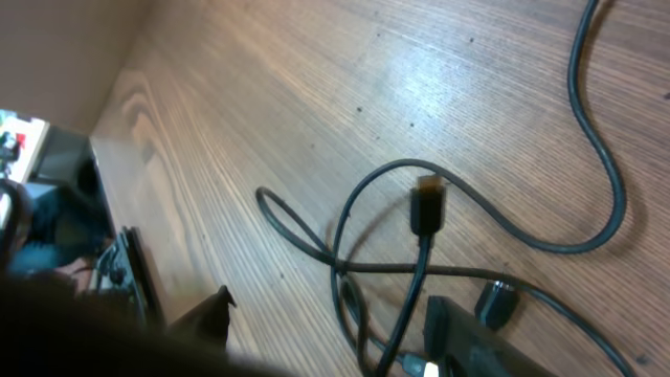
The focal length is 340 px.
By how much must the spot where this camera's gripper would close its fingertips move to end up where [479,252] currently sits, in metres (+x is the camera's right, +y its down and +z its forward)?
(0.102, 0.010, 0.137)

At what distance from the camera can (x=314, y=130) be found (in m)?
0.350

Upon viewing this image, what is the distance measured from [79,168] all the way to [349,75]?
91.71 inches

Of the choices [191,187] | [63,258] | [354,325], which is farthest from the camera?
[63,258]

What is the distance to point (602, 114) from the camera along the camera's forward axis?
0.204 meters

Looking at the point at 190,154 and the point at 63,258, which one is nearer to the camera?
the point at 190,154

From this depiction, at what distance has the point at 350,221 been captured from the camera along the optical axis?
30.3 centimetres

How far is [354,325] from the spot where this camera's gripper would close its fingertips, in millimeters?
203

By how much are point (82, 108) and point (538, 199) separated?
92.7 centimetres

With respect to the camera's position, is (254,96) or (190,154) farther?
(190,154)

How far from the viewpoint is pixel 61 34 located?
2.230 ft

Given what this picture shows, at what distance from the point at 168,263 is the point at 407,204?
376 mm

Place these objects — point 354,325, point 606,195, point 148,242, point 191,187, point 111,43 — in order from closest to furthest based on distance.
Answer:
point 606,195
point 354,325
point 191,187
point 148,242
point 111,43

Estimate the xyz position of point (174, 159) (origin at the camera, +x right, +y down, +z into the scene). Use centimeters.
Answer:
(-24.5, -4.4, 52.7)

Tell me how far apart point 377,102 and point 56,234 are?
238.5 centimetres

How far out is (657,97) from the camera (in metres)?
0.190

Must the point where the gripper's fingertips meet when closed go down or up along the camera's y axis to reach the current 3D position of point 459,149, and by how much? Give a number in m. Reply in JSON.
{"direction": "up", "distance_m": 0.064}

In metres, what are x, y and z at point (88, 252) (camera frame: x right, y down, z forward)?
(-1.514, 0.406, 2.094)

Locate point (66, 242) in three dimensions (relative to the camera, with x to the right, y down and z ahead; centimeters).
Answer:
(-158.9, 32.8, 201.5)

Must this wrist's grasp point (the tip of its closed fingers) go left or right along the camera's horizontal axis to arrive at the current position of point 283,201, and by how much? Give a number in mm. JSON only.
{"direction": "left", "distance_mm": 51}

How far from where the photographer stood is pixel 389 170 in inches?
11.33

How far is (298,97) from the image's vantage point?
374 mm

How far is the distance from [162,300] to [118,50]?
58.6cm

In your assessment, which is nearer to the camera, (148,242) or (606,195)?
(606,195)

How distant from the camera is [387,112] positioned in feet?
0.982

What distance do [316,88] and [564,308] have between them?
28.5cm

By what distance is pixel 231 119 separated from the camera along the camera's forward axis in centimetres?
44.9
